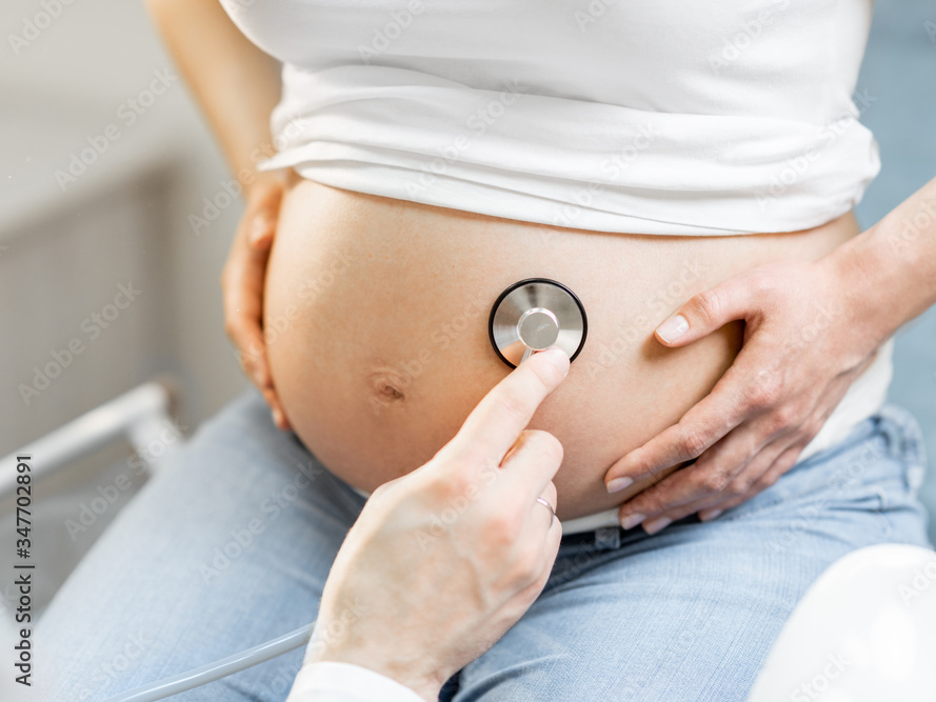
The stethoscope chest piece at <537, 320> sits 52.3 centimeters from the camera.
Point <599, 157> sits 53.2 centimeters from the camera.
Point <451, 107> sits 53.9 centimeters from the camera.
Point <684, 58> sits 51.3 centimeters from the camera.
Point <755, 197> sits 54.7 centimeters from the camera.
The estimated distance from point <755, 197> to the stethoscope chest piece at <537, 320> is 12.5 centimeters.
